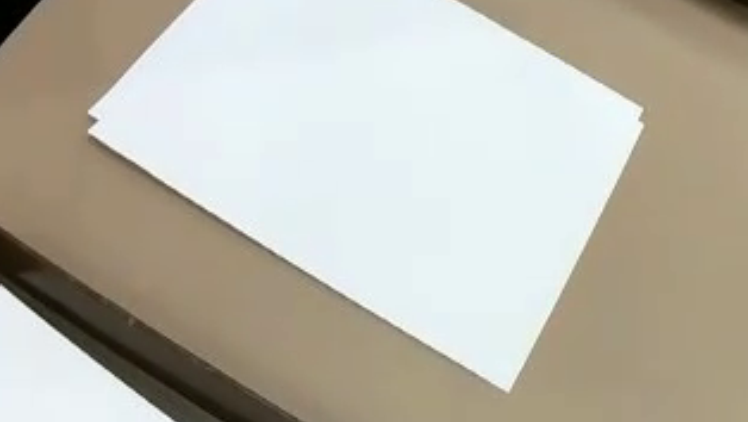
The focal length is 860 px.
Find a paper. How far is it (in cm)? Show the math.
Pixel: (351, 115)
Edge pixels: (180, 17), (580, 253)
Span in the image = sqrt((580 - 180)^2 + (253 - 17)^2) = 464 px
True span: about 30.2 cm
Distance from the camera = focal length * true span / span in the image = 860 * 30.2 / 464 = 56.0 cm
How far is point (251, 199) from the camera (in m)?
0.508
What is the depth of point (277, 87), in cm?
54.3
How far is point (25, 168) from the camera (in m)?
0.501
